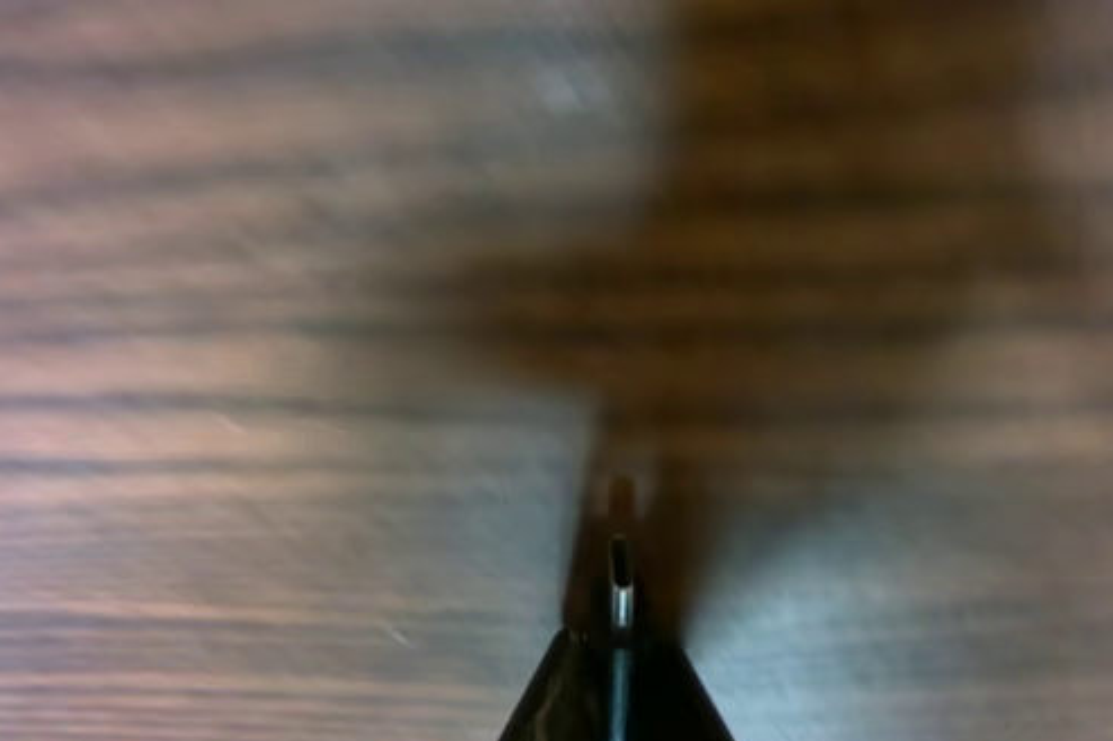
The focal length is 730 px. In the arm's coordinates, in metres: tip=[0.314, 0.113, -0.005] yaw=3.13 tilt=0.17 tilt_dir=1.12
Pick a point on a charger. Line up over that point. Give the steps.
Charger: pixel (620, 577)
Spot straight below the gripper: (638, 644)
Gap right in the image ≈ -0.002 m
Gap up in the image ≈ 0.014 m
Image right, in the arm's axes = (cos(yaw), sin(yaw)) = (cos(3.13), sin(3.13)) = (-1.000, 0.012)
Image up, in the arm's axes = (-sin(yaw), cos(yaw)) = (-0.012, -1.000)
Move = gap right · image right + gap up · image up = -0.002 · (-1.000, 0.012) + 0.014 · (-0.012, -1.000) = (0.002, -0.014) m
Goal = tip + move = (0.314, 0.113) + (0.002, -0.014) = (0.316, 0.099) m
Length of the move = √(0.002² + (-0.014)²) = 0.014 m
Already lined up (within 0.02 m)? 0.014 < 0.02, so yes
